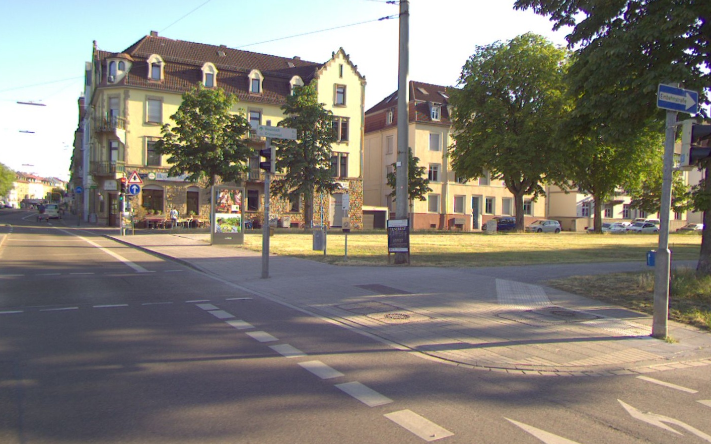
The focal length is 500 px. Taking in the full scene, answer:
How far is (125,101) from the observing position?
3988 cm

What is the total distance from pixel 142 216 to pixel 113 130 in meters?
7.08

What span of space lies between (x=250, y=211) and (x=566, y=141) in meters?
35.5

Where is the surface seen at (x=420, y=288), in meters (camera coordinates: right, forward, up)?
(1.32, 10.37, -1.31)

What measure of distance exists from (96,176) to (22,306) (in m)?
37.2

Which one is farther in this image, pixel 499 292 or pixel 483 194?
pixel 483 194

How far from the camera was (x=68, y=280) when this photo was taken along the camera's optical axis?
10.1 meters

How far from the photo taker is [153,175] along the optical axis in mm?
40983

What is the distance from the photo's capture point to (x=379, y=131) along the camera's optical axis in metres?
59.8

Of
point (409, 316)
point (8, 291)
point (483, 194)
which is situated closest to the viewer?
point (409, 316)

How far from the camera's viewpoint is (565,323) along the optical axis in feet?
25.3

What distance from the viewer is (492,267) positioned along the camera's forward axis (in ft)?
46.9

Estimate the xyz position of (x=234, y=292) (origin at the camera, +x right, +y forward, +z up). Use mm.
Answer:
(-2386, 9636, -1345)

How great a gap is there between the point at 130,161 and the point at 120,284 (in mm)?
34003

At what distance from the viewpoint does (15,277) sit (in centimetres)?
999

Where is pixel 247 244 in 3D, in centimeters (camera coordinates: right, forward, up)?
(-459, 2072, -90)

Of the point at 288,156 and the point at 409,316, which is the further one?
the point at 288,156

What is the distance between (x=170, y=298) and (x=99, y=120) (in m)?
37.9

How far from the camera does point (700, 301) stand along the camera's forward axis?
9566 mm

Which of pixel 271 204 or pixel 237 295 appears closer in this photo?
pixel 237 295

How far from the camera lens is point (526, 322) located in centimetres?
769

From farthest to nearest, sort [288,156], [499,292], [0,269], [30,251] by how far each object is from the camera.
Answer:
1. [288,156]
2. [30,251]
3. [0,269]
4. [499,292]

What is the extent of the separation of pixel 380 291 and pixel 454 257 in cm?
813
